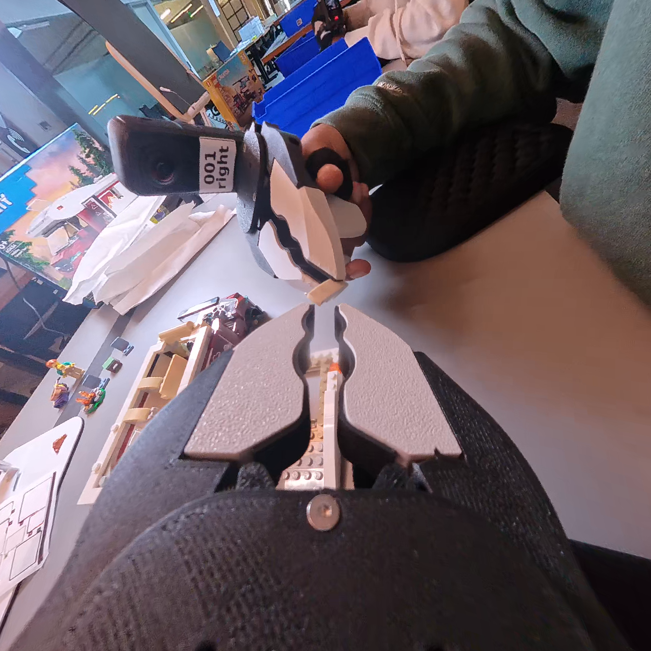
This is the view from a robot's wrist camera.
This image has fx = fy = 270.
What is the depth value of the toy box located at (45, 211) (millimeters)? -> Roughly 486mm.
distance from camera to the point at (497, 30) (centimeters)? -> Roughly 22.5cm.
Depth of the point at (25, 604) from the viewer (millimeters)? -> Roughly 222mm.
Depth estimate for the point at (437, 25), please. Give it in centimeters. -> Roughly 63.9cm.
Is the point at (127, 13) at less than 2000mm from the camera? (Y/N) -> Y.
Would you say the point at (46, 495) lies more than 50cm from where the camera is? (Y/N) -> N.
